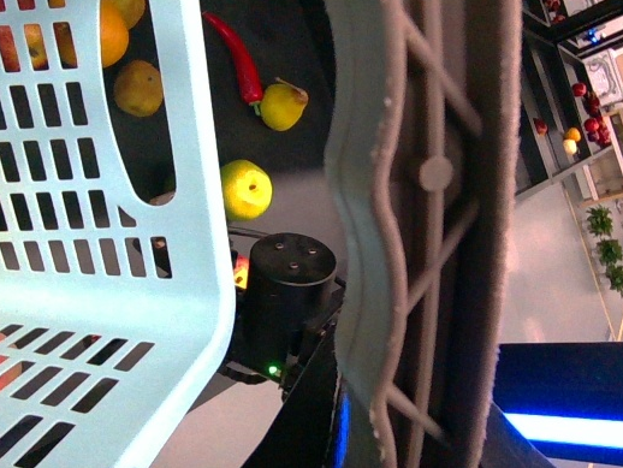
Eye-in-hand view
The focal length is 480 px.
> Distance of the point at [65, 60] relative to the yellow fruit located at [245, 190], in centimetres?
That's roughly 36.7 cm.
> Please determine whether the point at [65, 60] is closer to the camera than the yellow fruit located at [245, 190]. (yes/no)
yes
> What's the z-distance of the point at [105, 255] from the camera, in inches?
It's 10.9 in away.
